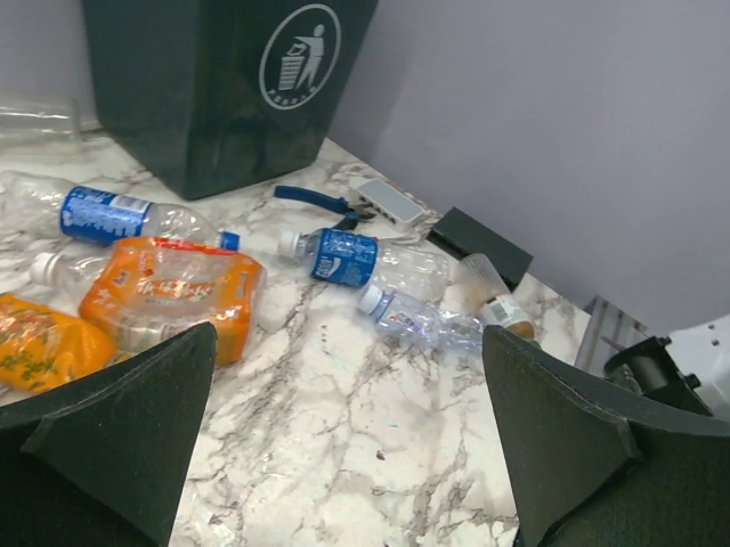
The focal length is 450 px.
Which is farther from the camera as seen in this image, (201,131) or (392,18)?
(392,18)

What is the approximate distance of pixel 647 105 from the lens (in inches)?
23.36

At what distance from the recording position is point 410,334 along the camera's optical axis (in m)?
0.52

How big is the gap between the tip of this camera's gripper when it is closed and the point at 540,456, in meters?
0.07

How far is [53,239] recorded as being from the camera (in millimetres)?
461

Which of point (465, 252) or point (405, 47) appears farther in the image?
point (405, 47)

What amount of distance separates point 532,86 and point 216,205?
1.602 feet

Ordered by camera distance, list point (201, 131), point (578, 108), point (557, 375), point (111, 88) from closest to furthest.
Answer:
1. point (557, 375)
2. point (201, 131)
3. point (111, 88)
4. point (578, 108)

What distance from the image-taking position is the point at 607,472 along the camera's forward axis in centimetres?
7.1

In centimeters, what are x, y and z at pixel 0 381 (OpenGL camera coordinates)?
(-27.0, -7.5, -32.4)

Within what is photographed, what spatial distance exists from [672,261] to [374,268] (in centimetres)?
46.4

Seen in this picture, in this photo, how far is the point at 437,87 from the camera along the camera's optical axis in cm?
73.6

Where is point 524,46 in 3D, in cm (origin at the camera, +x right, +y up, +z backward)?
(22.5, 33.8, -64.3)

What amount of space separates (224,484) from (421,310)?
0.28 m

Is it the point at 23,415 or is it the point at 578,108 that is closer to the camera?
the point at 23,415

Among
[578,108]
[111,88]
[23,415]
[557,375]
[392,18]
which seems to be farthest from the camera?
[392,18]

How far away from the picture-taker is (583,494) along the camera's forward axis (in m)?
0.08

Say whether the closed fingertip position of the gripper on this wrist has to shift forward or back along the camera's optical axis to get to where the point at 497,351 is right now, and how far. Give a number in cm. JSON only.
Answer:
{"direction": "back", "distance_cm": 1.8}

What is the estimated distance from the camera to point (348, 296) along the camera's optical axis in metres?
0.55

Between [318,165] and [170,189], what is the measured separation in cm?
26.3

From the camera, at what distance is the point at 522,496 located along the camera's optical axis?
0.366 ft

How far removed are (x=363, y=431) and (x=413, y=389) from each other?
8.4cm

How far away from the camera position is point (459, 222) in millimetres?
734

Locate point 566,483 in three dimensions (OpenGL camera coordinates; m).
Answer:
(0.039, -0.040, -0.087)

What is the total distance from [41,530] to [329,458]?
13.65 inches

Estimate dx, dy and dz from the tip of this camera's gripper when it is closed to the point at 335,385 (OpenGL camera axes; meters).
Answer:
(-0.027, -0.090, -0.305)

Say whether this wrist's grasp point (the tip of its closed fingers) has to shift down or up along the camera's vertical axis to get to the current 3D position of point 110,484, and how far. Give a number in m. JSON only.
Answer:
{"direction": "down", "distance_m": 0.022}
